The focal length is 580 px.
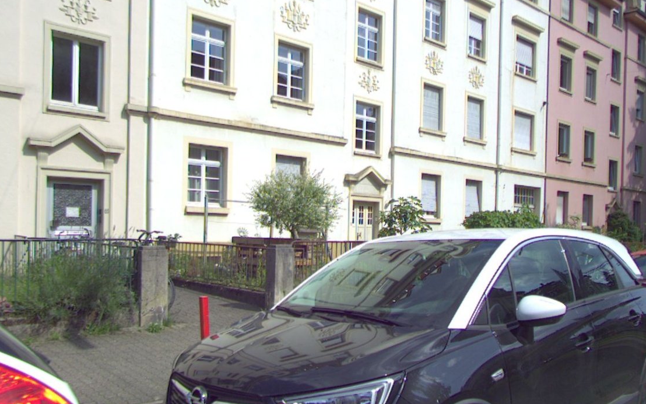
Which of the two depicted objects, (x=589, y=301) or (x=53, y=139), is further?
(x=53, y=139)

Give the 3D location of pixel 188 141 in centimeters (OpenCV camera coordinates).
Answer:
(-347, -150, 1481)

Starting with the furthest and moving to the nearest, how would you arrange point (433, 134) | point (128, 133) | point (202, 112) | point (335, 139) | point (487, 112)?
point (487, 112), point (433, 134), point (335, 139), point (202, 112), point (128, 133)

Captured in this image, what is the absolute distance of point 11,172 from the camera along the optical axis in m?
11.9

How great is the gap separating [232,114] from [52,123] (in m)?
4.81

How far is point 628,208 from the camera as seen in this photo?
34.4 m

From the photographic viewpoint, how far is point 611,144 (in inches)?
1302

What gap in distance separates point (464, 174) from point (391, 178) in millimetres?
4317

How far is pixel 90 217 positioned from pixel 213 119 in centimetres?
403

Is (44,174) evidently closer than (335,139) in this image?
Yes

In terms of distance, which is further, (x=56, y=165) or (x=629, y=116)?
(x=629, y=116)

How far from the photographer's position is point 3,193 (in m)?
11.7

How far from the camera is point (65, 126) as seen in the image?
12747 mm

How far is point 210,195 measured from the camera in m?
15.9

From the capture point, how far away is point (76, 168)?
42.2 feet

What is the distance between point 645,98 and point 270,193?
32.5 m

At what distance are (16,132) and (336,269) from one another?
414 inches

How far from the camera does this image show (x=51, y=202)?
41.6 ft

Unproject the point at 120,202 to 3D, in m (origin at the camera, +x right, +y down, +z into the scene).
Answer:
(-4.86, 0.01, 13.62)

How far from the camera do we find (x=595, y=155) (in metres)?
31.4

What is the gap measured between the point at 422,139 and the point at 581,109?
13.2m

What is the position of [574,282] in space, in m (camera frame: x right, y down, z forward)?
(1.93, 0.60, 4.56)

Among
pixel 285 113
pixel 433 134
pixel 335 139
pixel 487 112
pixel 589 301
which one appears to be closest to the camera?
pixel 589 301
